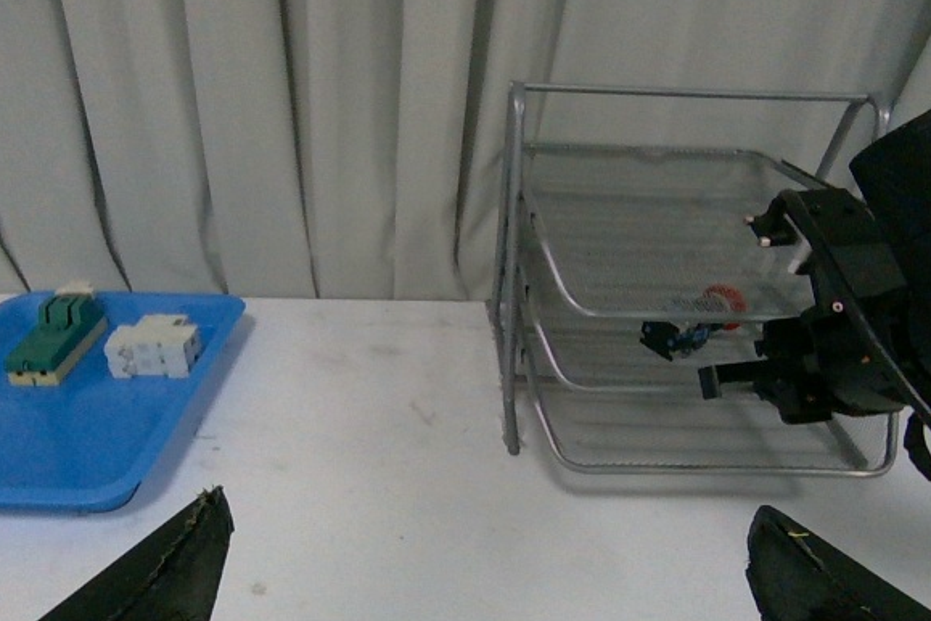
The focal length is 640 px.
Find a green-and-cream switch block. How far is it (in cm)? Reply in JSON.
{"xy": [57, 332], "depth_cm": 62.8}
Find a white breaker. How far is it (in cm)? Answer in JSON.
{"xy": [153, 348], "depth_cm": 60.0}
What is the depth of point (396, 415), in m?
0.57
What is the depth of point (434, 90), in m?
0.61
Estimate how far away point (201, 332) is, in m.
0.68
